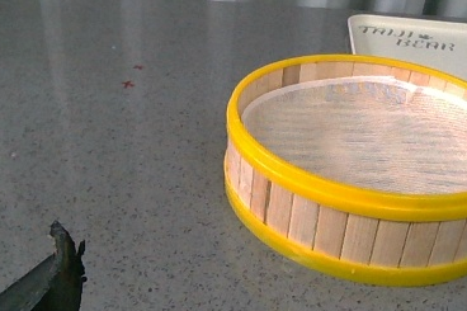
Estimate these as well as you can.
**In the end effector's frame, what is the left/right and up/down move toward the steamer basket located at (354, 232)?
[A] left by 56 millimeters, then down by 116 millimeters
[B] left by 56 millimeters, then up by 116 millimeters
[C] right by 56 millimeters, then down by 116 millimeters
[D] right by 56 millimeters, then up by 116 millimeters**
C

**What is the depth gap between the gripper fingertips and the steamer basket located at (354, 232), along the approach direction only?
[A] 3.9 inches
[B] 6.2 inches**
B

